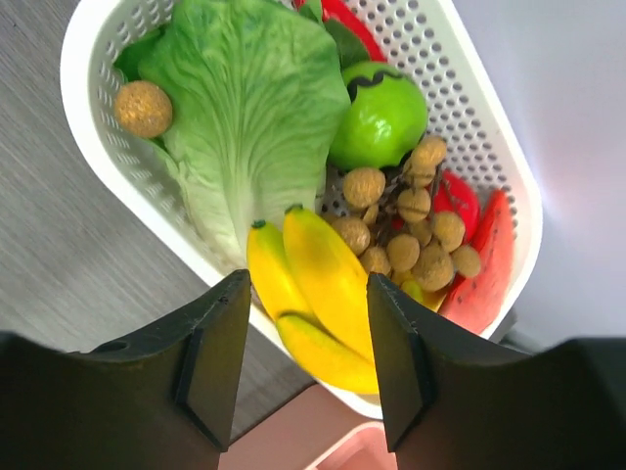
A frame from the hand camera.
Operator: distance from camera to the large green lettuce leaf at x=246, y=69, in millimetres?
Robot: 195
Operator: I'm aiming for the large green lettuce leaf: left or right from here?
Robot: left
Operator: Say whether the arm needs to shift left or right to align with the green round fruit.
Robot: right
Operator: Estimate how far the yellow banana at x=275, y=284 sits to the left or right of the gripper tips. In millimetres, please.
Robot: 19 to the left
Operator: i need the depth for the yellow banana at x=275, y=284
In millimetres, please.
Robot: 209
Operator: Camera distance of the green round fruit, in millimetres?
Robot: 248
